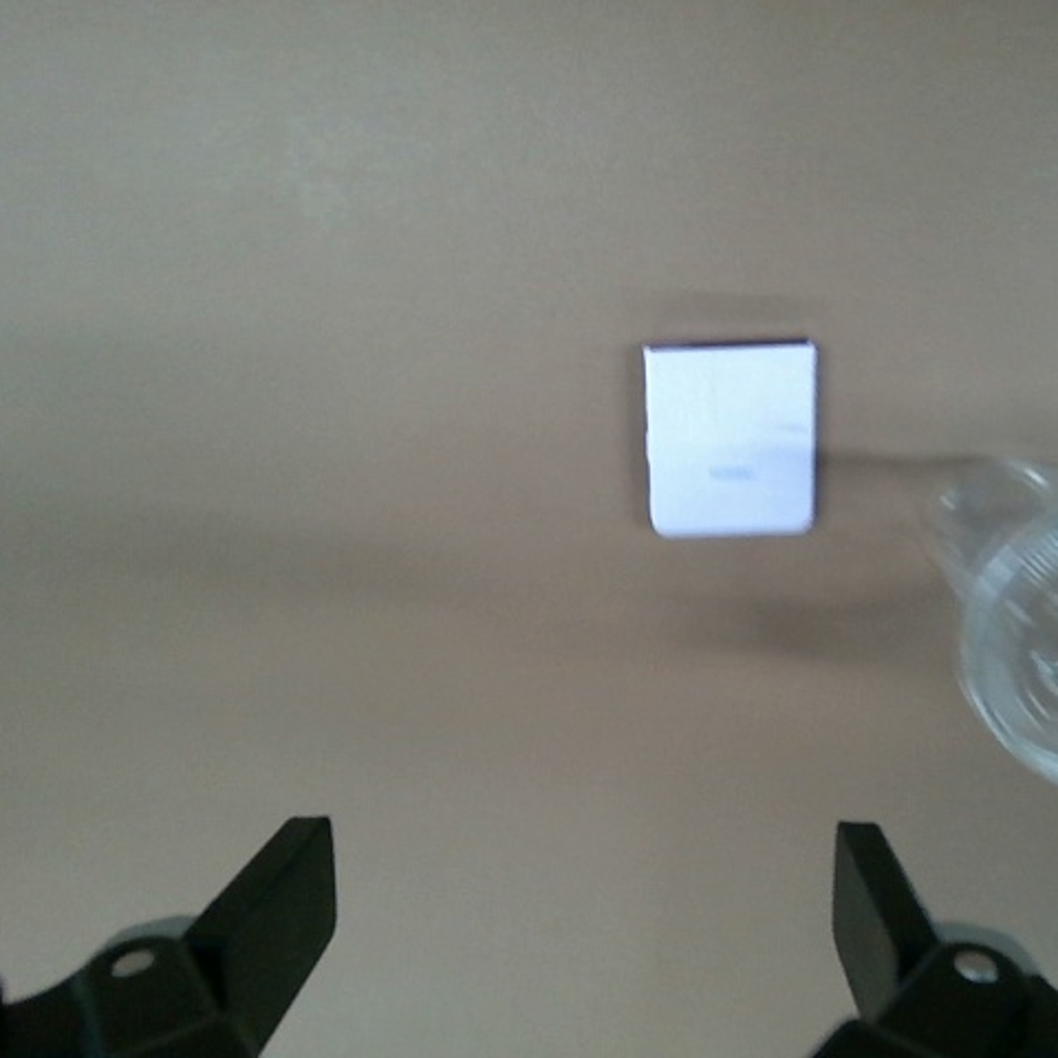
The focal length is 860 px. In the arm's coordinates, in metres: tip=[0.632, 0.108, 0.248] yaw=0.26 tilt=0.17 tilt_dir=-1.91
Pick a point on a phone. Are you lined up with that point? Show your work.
Phone: at (728, 437)
Spot straight below the gripper: (673, 522)
Error right in the image ≈ 0.025 m
Error up in the image ≈ 0.041 m
Image right, in the arm's axes = (cos(yaw), sin(yaw)) = (cos(0.26), sin(0.26)) = (0.966, 0.257)
Image up, in the arm's axes = (-sin(yaw), cos(yaw)) = (-0.257, 0.966)
Move = error right × image right + error up × image up = 0.025 × (0.966, 0.257) + 0.041 × (-0.257, 0.966) = (0.014, 0.046) m
New position = tip + move = (0.632, 0.108) + (0.014, 0.046) = (0.646, 0.154) m
Distance to move = √(0.014² + 0.046²) = 0.048 m
Lined up (within 0.02 m)? 0.048 ≥ 0.02, so no
